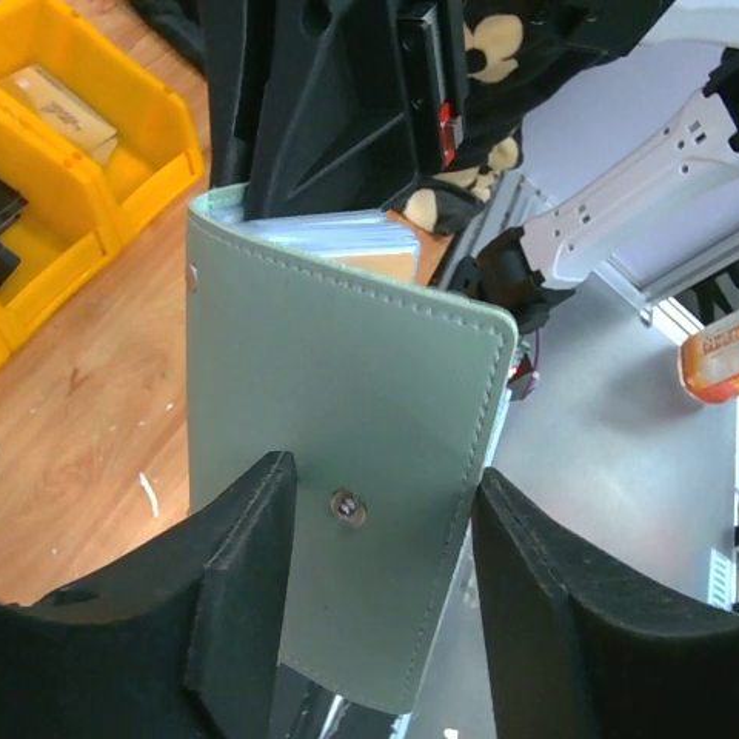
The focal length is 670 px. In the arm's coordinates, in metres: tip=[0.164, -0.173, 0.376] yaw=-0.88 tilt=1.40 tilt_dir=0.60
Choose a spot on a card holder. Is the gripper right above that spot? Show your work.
Card holder: pixel (348, 362)
Where the gripper would land: (382, 459)
Error right in the picture: about -0.017 m
Error up in the picture: about 0.012 m
Picture right, in the arm's axes = (cos(yaw), sin(yaw)) = (cos(-0.88), sin(-0.88)) = (0.637, -0.771)
Picture up, in the arm's axes = (-sin(yaw), cos(yaw)) = (0.771, 0.637)
Move = error right * picture right + error up * picture up = -0.017 * (0.637, -0.771) + 0.012 * (0.771, 0.637) = (-0.002, 0.021) m
New position = tip + move = (0.164, -0.173) + (-0.002, 0.021) = (0.162, -0.152) m
Length of the move = sqrt((-0.002)^2 + 0.021^2) = 0.021 m
Lined up (within 0.02 m)? 0.021 >= 0.02, so no
